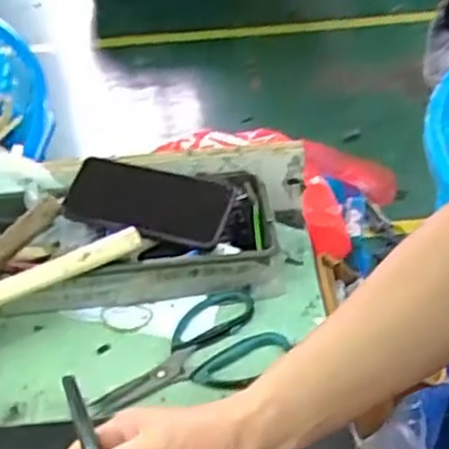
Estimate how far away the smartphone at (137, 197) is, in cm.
68.6
